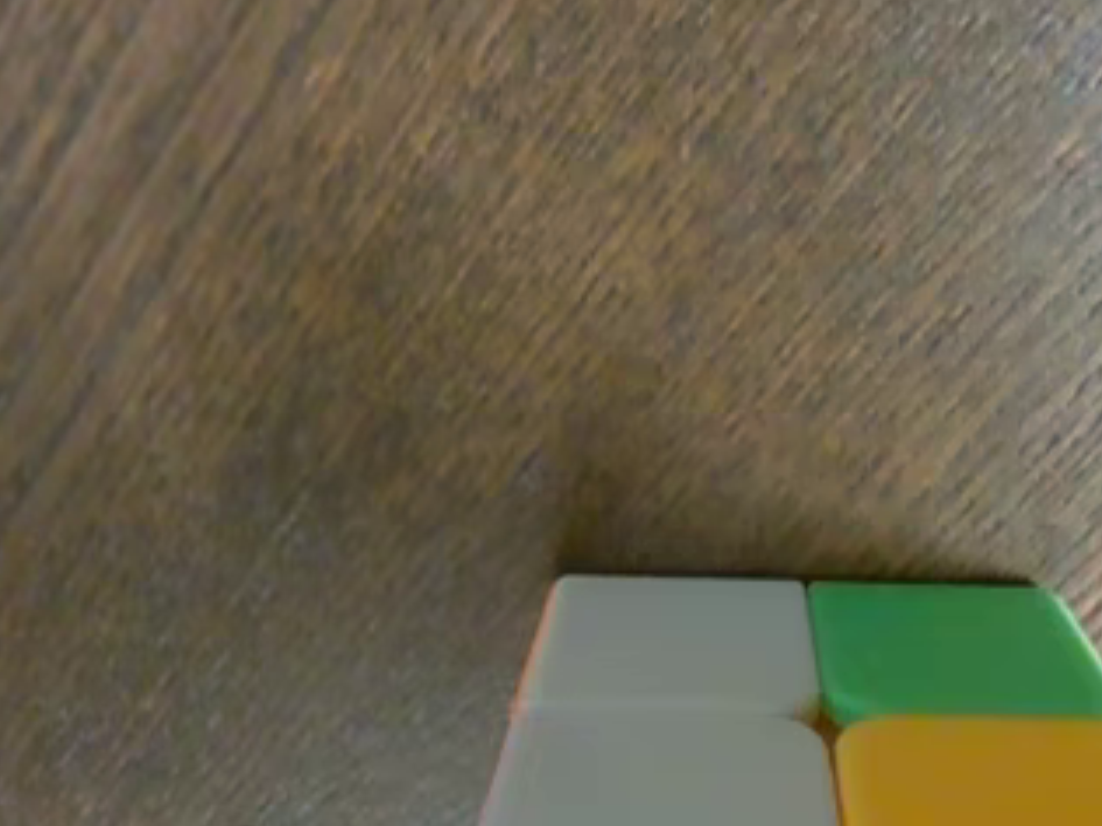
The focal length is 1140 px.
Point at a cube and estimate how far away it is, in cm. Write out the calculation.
Pixel: (932, 645)
Edges: (817, 653), (1093, 649)
Apparent span = sqrt((1093 - 817)^2 + (653 - 649)^2) = 276 px
Actual span ≈ 2.4 cm
Distance from the camera = focal length * actual span / apparent span = 1140 * 2.4 / 276 = 9.9 cm
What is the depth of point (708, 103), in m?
0.097
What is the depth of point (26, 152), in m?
0.099
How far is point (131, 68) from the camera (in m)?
0.097
